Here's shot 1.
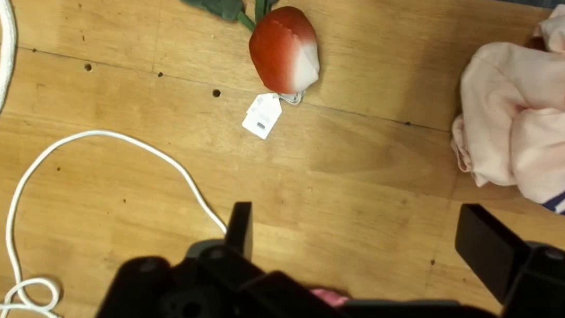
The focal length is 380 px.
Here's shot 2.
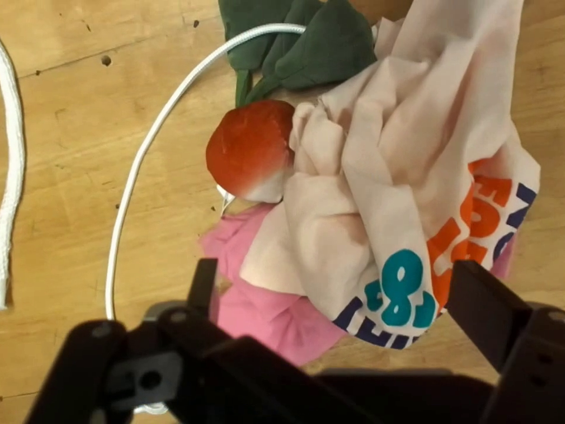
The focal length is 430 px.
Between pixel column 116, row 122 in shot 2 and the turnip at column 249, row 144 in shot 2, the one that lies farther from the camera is pixel column 116, row 122 in shot 2.
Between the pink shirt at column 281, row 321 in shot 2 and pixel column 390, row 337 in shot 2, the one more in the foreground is pixel column 390, row 337 in shot 2.
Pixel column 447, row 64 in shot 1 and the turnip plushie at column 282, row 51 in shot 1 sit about 18.6 cm from each other.
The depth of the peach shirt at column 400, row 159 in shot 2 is 32.5 cm.
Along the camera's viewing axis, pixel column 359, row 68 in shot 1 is 42.6 cm out.
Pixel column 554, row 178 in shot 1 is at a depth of 35.0 cm.
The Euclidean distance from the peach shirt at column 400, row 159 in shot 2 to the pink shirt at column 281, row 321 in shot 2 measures 16.3 cm.
